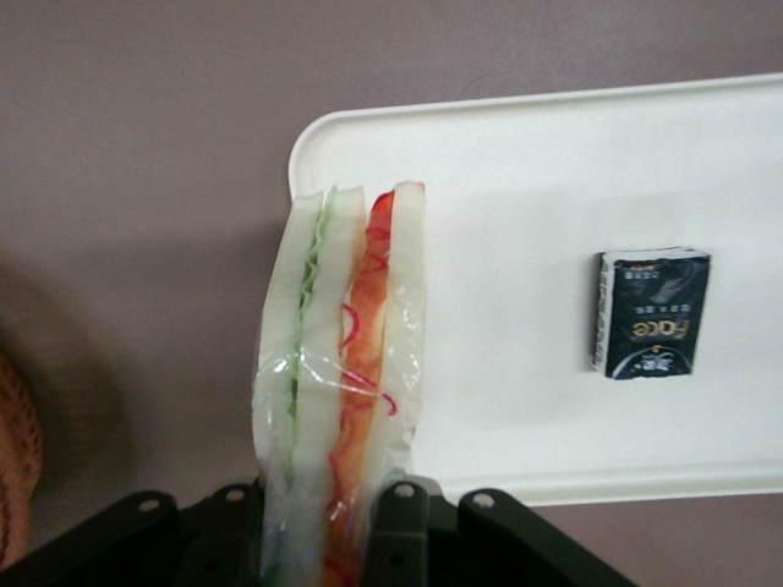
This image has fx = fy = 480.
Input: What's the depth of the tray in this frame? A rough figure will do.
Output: Approx. 11 in
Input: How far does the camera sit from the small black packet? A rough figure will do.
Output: Approx. 11 in
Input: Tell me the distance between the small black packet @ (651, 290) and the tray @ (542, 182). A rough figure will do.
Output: Approx. 3 in
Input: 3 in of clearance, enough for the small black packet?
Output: Yes
